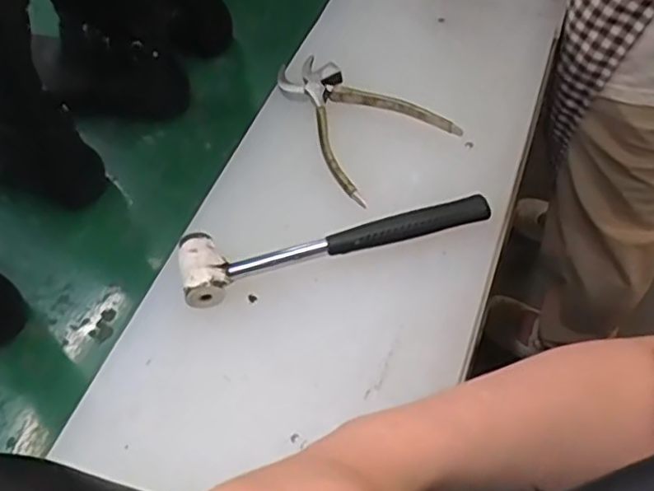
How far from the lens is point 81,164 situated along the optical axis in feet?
1.980

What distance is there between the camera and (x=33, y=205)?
62.0 centimetres

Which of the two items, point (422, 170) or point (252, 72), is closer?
point (422, 170)

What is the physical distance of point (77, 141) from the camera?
0.589 metres

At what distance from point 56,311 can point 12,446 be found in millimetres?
116

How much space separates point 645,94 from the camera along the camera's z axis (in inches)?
24.94

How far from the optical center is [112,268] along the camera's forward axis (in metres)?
0.634

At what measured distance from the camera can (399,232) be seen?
0.484m

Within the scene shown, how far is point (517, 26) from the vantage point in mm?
675

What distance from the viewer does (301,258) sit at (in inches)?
18.99

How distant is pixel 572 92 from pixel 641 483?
0.602m

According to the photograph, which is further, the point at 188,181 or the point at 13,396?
the point at 188,181

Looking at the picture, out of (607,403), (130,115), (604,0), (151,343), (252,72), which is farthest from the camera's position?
(252,72)

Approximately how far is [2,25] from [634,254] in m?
0.824

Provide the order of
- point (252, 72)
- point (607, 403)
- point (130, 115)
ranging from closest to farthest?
1. point (607, 403)
2. point (130, 115)
3. point (252, 72)

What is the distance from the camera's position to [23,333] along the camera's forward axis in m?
0.529

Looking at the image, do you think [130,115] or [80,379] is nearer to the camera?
[80,379]

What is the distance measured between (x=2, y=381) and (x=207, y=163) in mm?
280

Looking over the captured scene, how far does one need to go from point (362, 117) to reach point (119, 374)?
0.980ft

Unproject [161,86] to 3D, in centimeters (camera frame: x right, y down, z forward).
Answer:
(-16.5, -15.7, 63.3)

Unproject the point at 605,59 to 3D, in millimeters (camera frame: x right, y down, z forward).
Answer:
(273, -182, 625)

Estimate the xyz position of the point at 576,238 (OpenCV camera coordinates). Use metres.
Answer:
(0.362, -0.010, 0.926)

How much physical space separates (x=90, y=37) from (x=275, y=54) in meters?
0.253
